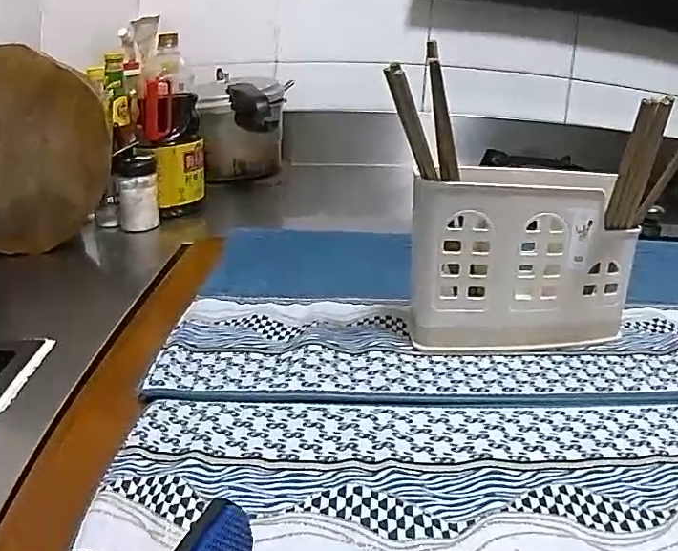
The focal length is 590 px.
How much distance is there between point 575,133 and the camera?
4.040 feet

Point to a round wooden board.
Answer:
(9, 147)

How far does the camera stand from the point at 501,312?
46.7 cm

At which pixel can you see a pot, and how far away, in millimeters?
[243,128], 1047 millimeters

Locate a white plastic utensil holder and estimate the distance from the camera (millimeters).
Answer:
(521, 259), 449 millimeters

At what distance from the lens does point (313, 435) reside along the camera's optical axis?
38.4 cm

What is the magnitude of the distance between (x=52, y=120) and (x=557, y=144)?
1.027 metres

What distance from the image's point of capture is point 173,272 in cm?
69.4

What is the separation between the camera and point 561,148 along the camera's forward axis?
124.5cm

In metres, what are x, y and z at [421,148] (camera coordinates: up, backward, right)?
(0.092, -0.415, 0.057)

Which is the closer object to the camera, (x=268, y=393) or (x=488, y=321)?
(x=268, y=393)

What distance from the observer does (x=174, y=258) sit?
30.19 inches

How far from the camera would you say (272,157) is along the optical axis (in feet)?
3.759

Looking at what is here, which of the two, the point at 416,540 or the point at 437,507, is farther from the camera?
the point at 437,507

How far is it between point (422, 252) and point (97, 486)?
295mm

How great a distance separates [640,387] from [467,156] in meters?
0.924

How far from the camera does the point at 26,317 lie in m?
0.609

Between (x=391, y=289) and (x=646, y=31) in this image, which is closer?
(x=391, y=289)

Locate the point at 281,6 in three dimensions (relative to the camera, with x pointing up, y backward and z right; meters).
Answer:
(0.580, -1.188, -0.152)

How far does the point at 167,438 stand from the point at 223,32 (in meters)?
1.054
